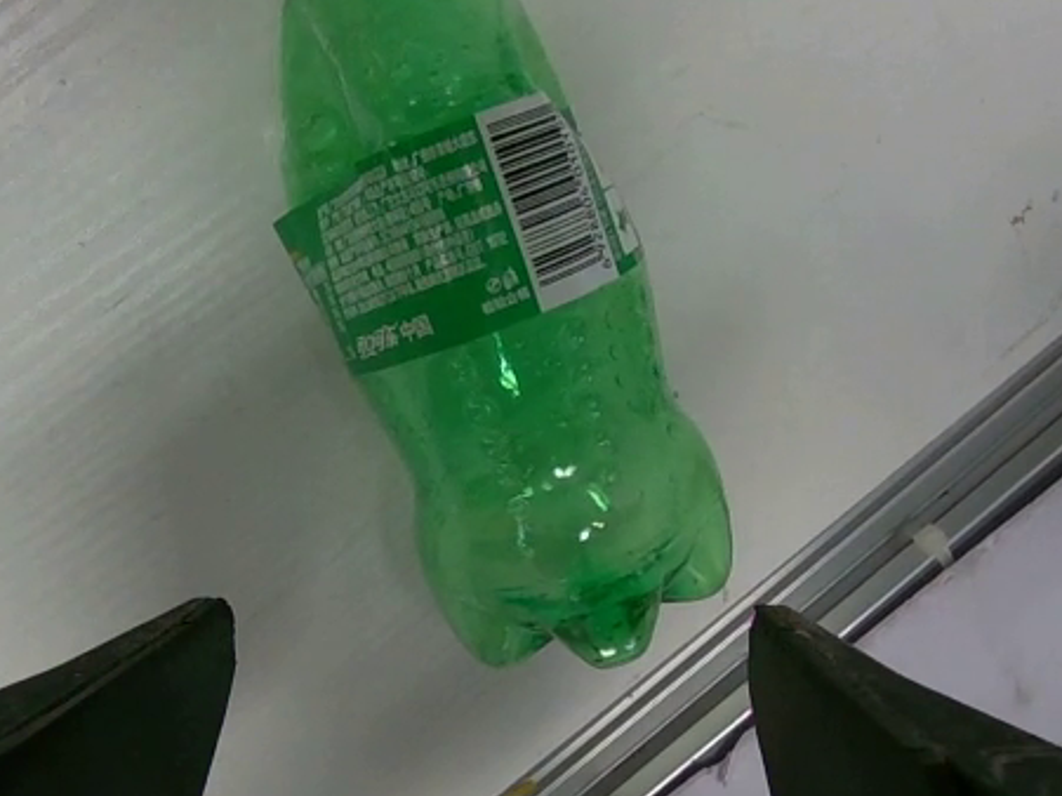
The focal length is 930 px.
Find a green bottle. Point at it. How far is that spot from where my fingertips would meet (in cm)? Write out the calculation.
Where the fingertips would meet: pixel (485, 624), depth ≈ 14.9 cm
Green bottle: pixel (460, 241), depth ≈ 14.0 cm
Forward = object depth - fingertip depth = 14.0 - 14.9 = -0.9 cm
Right of the fingertips ≈ -0.4 cm
Down from the fingertips ≈ -5.9 cm
Distance = √(forward² + right² + down²) = √((-0.9)² + (-0.4)² + (-5.9)²) = 6.0 cm
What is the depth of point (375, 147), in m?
0.14
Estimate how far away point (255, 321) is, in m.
0.19
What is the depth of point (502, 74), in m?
0.14
